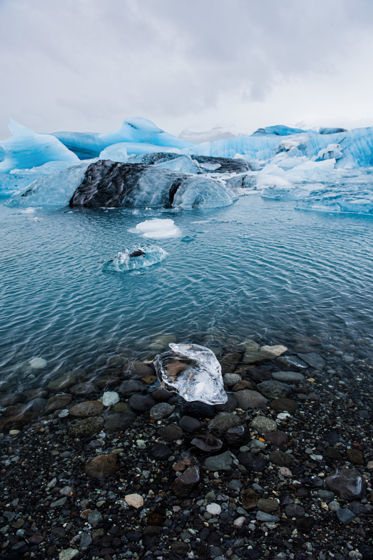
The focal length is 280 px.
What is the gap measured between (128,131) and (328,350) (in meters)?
46.6

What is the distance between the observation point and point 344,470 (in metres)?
2.71

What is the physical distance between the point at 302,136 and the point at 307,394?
171 ft

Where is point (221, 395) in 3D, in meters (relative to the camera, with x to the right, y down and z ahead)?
(0.48, 1.58, 3.86)

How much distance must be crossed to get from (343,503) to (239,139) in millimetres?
57549

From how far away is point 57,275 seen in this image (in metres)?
8.29

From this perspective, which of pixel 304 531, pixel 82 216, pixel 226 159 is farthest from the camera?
pixel 226 159

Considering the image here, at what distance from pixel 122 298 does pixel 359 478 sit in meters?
5.55

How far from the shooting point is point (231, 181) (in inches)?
1339

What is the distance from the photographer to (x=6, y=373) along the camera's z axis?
450cm

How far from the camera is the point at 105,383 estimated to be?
13.9 feet

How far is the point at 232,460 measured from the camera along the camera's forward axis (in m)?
2.95

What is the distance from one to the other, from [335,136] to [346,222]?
3376cm

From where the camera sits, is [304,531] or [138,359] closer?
[304,531]

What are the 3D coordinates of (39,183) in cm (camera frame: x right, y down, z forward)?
(-1221, -802, 2355)

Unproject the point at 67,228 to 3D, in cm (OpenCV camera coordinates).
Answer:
(-616, -267, 1466)

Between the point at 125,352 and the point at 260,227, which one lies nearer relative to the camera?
the point at 125,352

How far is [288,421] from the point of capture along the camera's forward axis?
3396 millimetres

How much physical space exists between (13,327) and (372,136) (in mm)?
46217

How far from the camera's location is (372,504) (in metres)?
2.41

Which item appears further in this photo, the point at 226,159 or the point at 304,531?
the point at 226,159

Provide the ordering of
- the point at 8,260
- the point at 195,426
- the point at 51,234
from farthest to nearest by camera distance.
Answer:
1. the point at 51,234
2. the point at 8,260
3. the point at 195,426

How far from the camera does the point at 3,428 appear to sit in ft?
11.4
